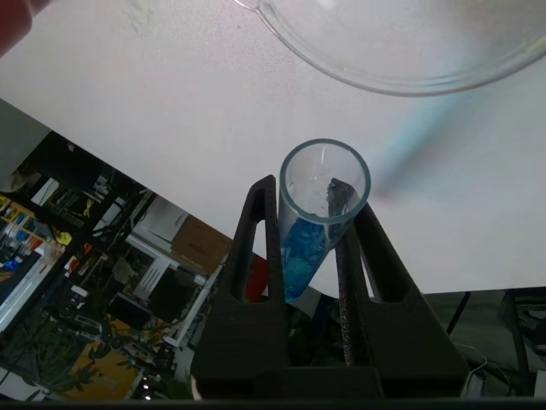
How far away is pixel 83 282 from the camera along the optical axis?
7.474 feet

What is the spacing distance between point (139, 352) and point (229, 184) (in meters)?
2.904

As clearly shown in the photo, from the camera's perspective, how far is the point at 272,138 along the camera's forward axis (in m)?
0.242

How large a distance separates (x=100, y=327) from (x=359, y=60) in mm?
2844

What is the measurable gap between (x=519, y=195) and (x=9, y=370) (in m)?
3.945

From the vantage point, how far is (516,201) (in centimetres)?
18.3

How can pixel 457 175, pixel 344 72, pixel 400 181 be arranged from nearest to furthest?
1. pixel 344 72
2. pixel 457 175
3. pixel 400 181

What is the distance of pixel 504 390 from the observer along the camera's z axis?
2.911m

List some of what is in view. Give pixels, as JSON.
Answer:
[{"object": "beaker", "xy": [425, 57]}, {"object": "tube", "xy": [306, 239]}]

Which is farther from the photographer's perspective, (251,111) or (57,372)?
(57,372)

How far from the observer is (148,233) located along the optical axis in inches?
107.37

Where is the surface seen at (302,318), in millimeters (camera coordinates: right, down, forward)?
(199, 765, 2493)

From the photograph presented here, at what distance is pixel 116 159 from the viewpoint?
17.06 inches

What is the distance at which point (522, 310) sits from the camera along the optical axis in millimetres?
283

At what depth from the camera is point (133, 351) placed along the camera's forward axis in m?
2.803

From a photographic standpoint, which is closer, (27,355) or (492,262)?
(492,262)

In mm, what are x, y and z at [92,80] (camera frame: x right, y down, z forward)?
(-147, -102, 296)

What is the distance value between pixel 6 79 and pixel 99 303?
2502 millimetres
